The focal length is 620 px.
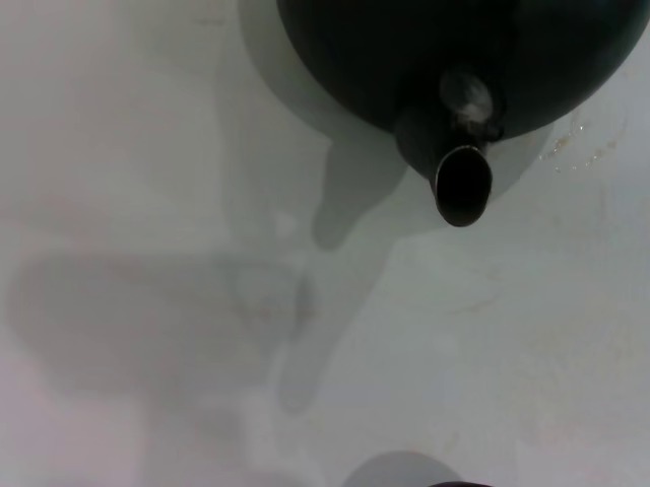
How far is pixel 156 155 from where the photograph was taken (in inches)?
9.73

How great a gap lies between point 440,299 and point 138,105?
0.144 m

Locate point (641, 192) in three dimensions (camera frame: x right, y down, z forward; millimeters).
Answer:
(128, -21, 248)

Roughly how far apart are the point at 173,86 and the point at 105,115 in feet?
0.097

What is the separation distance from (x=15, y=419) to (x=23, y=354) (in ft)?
0.074

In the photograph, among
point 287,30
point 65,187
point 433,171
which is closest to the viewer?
point 433,171

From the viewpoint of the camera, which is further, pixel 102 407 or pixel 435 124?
pixel 102 407

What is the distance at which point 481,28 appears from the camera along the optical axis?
0.177m

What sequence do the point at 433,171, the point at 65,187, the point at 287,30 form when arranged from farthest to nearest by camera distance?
the point at 65,187
the point at 287,30
the point at 433,171

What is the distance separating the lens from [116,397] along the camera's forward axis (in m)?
0.222

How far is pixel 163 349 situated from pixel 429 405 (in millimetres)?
99

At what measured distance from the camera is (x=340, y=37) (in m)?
0.193

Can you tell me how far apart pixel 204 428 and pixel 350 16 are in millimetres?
146

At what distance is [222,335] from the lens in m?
0.229

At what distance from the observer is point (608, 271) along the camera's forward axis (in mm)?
239

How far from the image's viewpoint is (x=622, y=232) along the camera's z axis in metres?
0.243

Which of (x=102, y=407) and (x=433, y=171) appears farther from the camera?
(x=102, y=407)

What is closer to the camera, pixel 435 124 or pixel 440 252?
pixel 435 124

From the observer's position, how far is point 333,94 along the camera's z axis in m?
0.221

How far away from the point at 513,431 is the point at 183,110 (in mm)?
177

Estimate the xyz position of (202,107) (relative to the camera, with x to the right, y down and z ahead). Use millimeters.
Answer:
(-47, -57, 253)

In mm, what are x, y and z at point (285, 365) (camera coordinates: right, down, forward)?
(-12, 44, 226)

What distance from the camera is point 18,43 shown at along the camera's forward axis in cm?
25.9
